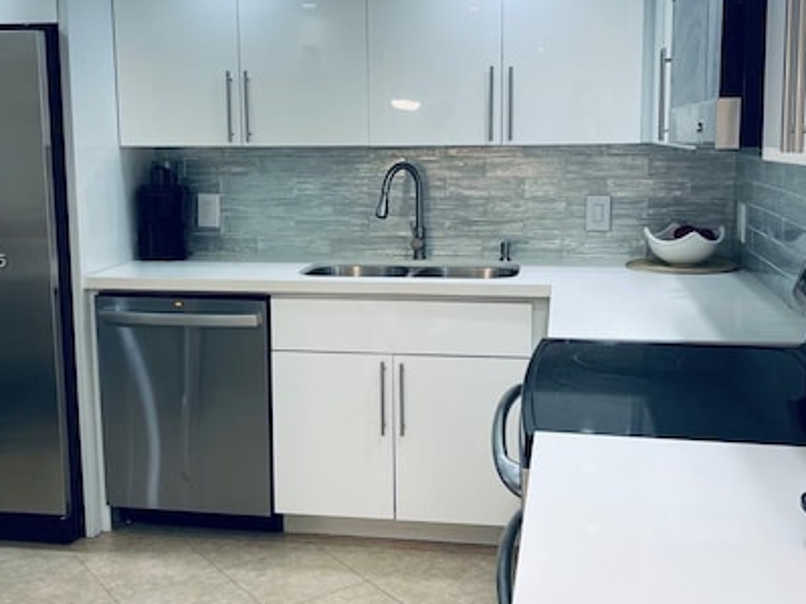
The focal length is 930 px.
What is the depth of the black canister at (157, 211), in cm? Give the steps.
Opposite edges: (161, 160), (161, 261)
True size: about 37.2 cm
Size in pixels = 261 - 160 = 101 px
Depth = focal length * true size / size in pixels = 930 * 37.2 / 101 = 342.5 cm
